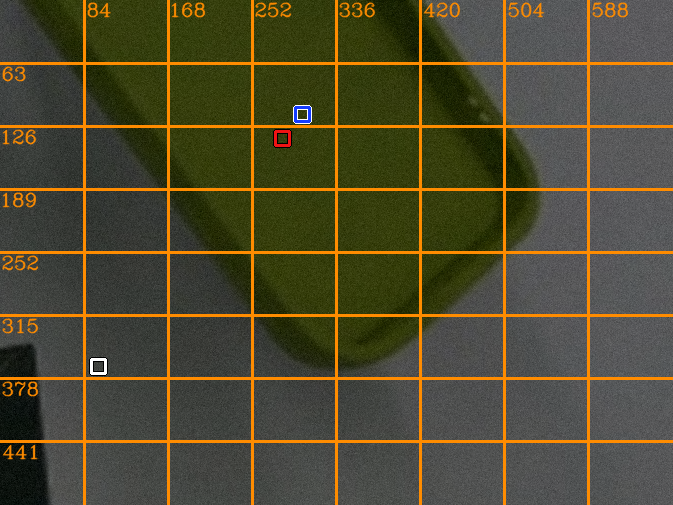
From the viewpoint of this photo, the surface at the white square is 21.0 centimeters away.
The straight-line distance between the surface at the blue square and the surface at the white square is 7.9 centimeters.
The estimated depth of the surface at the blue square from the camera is 19.5 centimeters.
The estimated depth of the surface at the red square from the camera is 19.1 centimeters.
